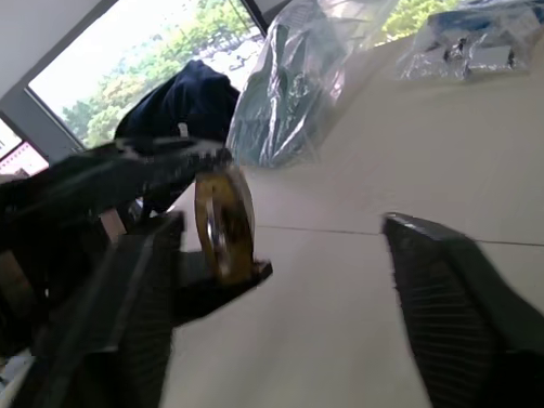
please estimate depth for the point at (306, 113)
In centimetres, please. That's 51.2 cm.
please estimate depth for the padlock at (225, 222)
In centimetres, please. That's 12.5 cm.
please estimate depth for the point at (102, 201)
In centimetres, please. That's 12.0 cm.
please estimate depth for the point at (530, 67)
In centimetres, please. That's 36.9 cm.
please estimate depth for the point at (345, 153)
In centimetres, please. That's 46.0 cm.
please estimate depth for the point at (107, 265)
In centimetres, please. That's 7.2 cm.
